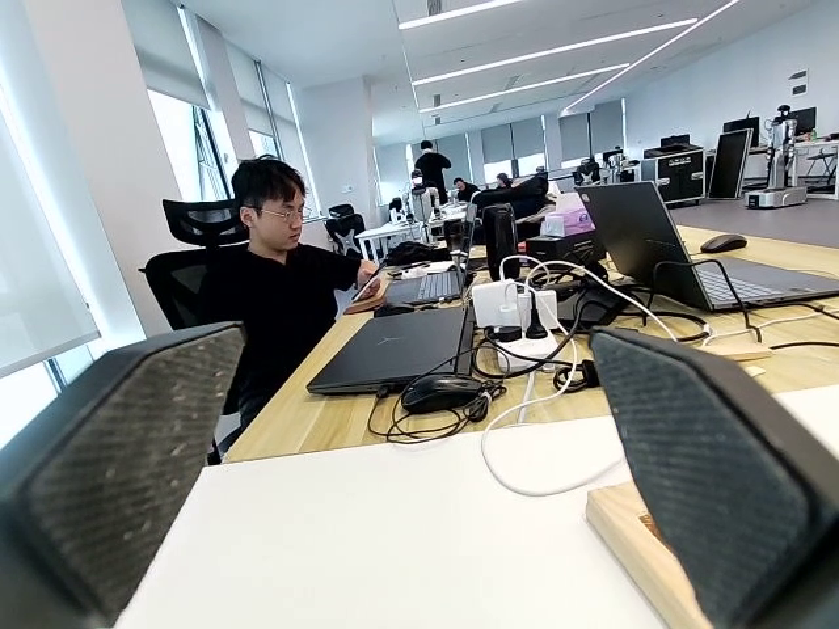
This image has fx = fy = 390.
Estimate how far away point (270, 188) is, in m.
1.132
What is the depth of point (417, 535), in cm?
33.3
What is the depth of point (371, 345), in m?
0.771
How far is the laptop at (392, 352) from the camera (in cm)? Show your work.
Actual span ≈ 26.6 cm
Endpoints: (327, 364), (471, 339)
Apparent span = √((471 − 327)² + (364 − 339)²) = 146 px
Depth = focal length × actual span ÷ apparent span = 390 × 26.6 ÷ 146 = 71.1 cm
